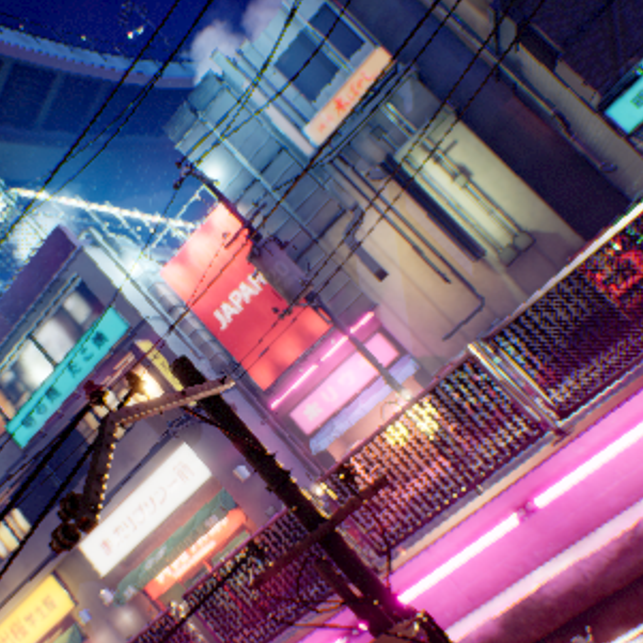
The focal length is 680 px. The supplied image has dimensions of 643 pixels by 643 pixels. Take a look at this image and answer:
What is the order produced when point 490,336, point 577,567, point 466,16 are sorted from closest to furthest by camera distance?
point 577,567 → point 490,336 → point 466,16

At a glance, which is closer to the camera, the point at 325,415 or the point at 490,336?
the point at 490,336

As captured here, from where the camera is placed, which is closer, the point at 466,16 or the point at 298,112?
the point at 466,16

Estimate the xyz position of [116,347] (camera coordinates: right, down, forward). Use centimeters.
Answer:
(-623, 80, 1993)

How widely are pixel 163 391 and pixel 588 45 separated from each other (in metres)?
13.6

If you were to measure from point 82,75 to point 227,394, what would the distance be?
74.4 feet

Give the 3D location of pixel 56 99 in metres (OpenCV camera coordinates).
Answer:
(-13.73, -11.30, 34.72)

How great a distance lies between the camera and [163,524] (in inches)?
803

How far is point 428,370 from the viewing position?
19.6 meters

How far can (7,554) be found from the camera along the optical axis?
22036mm

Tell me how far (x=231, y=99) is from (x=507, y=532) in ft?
53.2

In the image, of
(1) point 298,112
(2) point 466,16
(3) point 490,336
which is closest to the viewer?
(3) point 490,336

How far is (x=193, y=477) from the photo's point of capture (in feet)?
64.3

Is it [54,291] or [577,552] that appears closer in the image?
[577,552]

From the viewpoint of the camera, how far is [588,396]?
7.39 m

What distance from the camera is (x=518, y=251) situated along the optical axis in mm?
18856

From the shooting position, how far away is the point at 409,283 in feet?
64.5

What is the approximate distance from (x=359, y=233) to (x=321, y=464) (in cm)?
703

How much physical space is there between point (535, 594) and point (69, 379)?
16908 millimetres

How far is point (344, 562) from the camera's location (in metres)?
5.68

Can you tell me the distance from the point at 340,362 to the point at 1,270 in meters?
30.3

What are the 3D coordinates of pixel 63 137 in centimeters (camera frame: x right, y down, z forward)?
(-1409, -983, 3638)

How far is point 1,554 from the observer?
22.1 m
